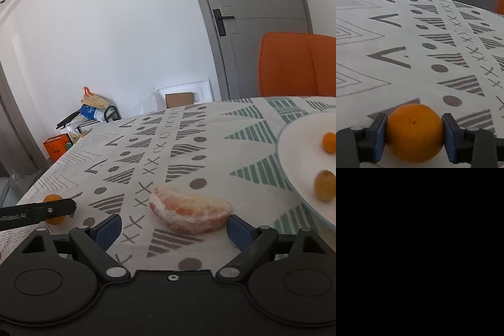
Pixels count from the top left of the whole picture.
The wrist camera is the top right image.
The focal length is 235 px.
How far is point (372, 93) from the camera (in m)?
0.193
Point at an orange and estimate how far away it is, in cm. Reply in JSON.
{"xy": [415, 133], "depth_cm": 12.4}
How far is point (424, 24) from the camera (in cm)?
32.5
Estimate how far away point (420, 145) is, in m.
0.123
